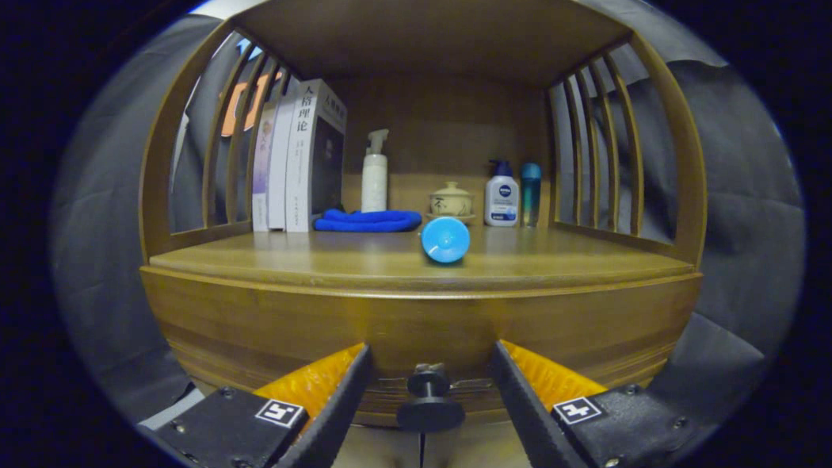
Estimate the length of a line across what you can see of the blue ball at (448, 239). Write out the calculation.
Physical size ≈ 3.0 cm
Edge pixels: (421, 239), (469, 239)
Size in pixels = 469 - 421 = 48 px
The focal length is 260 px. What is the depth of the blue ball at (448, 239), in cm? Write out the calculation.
Distance from the camera = focal length * physical size / size in pixels = 260 * 3.0 / 48 = 16.2 cm
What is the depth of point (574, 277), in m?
0.138
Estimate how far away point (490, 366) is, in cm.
13.8
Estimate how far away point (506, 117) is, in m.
0.434
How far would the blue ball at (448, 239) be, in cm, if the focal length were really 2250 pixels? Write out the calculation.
Distance from the camera = focal length * physical size / size in pixels = 2250 * 3.0 / 48 = 140.6 cm
